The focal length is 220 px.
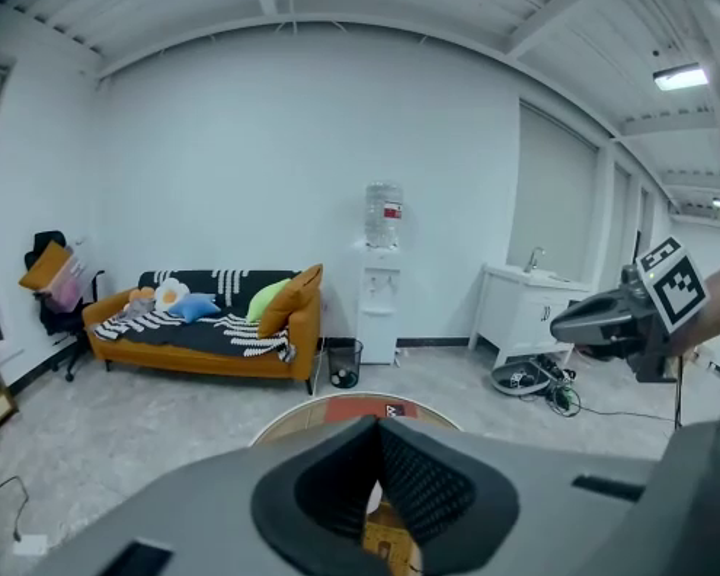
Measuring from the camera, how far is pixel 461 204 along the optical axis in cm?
166.6

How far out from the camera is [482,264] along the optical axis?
1793 mm

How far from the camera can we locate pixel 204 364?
3.486 ft

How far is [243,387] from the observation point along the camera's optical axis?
124.6 cm

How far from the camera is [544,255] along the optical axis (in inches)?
74.34

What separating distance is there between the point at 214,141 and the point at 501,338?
2.73 meters

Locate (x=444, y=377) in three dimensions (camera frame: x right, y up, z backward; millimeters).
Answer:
(624, -660, -1466)

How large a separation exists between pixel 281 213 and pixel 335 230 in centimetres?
42.4

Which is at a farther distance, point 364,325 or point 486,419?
point 364,325

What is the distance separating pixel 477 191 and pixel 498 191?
0.22 metres

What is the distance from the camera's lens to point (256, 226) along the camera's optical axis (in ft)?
5.23

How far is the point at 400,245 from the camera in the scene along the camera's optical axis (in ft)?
5.61

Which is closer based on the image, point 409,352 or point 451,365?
point 451,365

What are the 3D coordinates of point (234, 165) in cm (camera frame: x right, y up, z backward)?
(-94.5, 94.0, -147.0)

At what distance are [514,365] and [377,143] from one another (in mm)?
2001

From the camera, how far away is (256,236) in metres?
1.61

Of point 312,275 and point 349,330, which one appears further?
point 349,330

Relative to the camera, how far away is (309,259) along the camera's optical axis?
1.69 meters

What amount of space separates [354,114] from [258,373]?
1.89 m

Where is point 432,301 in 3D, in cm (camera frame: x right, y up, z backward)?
(63.1, -11.4, -183.7)

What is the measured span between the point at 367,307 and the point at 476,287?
107.0cm
